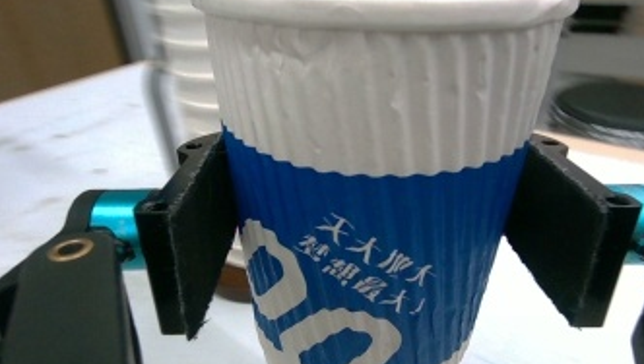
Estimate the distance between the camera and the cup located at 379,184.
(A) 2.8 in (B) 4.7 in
(A) 2.8 in
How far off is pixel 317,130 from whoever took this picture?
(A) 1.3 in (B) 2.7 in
(B) 2.7 in
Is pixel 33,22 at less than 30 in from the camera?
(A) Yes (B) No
(B) No
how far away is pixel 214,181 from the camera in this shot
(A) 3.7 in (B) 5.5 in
(A) 3.7 in
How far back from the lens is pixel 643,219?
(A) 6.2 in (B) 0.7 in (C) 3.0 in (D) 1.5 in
(C) 3.0 in
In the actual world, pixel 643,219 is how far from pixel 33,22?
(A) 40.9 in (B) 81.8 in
(B) 81.8 in
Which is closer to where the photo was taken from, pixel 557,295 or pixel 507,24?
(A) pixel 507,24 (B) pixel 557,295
(A) pixel 507,24
